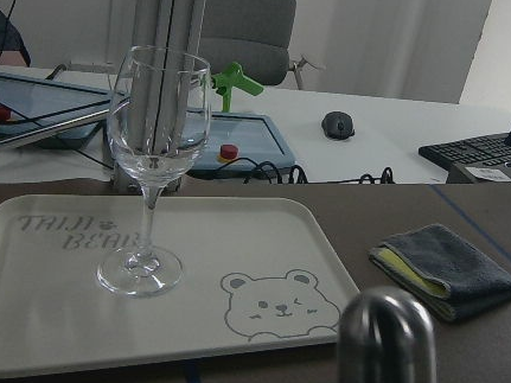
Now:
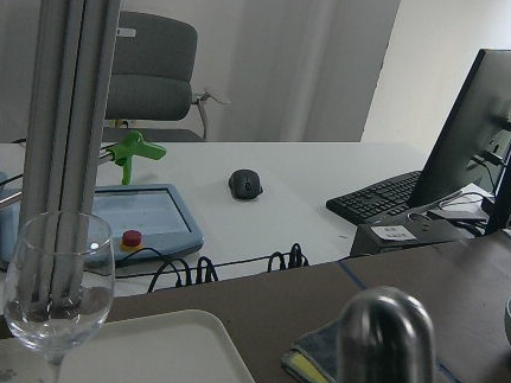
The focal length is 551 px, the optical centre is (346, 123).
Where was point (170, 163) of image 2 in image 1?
[266, 102]
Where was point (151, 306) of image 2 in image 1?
[243, 194]
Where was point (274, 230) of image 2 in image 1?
[365, 166]
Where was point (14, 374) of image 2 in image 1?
[114, 225]
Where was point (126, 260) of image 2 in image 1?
[221, 169]
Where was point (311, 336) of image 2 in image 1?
[400, 236]
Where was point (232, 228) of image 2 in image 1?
[324, 160]
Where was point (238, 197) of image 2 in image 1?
[331, 136]
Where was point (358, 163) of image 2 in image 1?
[453, 120]
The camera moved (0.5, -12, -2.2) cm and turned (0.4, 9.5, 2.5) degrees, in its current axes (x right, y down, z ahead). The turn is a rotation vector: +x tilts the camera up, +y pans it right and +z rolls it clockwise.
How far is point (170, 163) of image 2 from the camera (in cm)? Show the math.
Match in image 1: (266, 102)
Lens distortion: small
With the camera's turn undone = (266, 102) rotated by (-0.4, -9.5, -2.5) degrees = (169, 111)
Shift in y = 111 − 163 = -52 px
Pixels from centre = 111 − 123 = -12 px
Depth = (focal length × move down − pixels from centre × move ahead) / shift = (551 × (-12) − (-12) × (-2.2)) / (-52) = (-6612 − 26.4) / (-52) = -6638.4 / (-52) = 127.7 cm
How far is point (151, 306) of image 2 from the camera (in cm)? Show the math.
Match in image 1: (243, 194)
Lens distortion: small
With the camera's turn undone = (243, 194) rotated by (-0.4, -9.5, -2.5) degrees = (148, 208)
Shift in y = 208 − 306 = -98 px
Pixels from centre = 208 − 123 = 85 px
Depth = (focal length × move down − pixels from centre × move ahead) / shift = (551 × (-12) − 85 × (-2.2)) / (-98) = (-6612 − (-187)) / (-98) = -6425 / (-98) = 65.6 cm
